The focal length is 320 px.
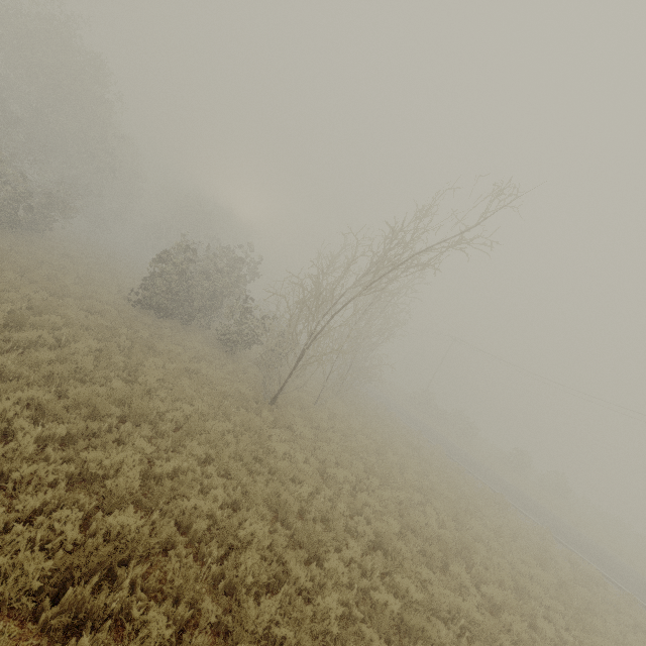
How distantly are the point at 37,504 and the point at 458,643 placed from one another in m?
8.15

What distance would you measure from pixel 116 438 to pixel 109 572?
348 cm

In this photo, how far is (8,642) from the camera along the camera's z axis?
139 inches

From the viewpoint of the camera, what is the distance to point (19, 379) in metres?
6.96

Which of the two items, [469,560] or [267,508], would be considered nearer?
[267,508]

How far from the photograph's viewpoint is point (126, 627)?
394cm

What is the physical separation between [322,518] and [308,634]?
4110 mm

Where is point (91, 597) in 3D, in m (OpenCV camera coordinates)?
(-2.87, 3.39, 4.00)

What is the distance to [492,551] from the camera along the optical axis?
11.2 metres

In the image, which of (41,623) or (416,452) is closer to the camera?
(41,623)

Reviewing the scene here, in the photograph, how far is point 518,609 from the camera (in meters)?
8.34

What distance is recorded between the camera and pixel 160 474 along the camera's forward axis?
6.86m

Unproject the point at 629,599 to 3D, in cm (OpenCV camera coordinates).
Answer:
(1266, 1140, 1334)

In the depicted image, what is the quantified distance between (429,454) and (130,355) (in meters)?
19.1

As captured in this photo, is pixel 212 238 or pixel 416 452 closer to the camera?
pixel 416 452

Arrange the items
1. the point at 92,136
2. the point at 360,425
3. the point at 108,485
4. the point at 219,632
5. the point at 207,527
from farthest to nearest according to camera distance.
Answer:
1. the point at 92,136
2. the point at 360,425
3. the point at 207,527
4. the point at 108,485
5. the point at 219,632

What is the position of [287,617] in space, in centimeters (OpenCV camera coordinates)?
(-59, 483, 530)

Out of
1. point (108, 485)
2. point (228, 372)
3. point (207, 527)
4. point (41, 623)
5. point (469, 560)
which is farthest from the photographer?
point (228, 372)

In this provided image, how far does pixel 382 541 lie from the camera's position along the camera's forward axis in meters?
8.70
